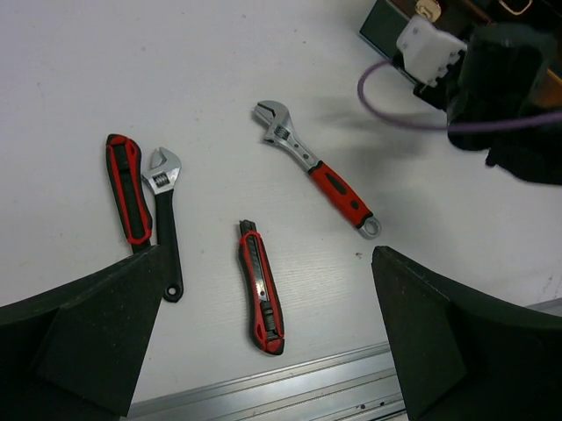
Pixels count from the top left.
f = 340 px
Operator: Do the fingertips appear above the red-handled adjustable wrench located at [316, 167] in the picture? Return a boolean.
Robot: false
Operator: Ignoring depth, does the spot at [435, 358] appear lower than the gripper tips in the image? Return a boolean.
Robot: true
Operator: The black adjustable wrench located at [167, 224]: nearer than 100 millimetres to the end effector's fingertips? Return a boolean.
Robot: false
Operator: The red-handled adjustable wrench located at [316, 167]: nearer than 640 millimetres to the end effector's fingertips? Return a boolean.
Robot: true
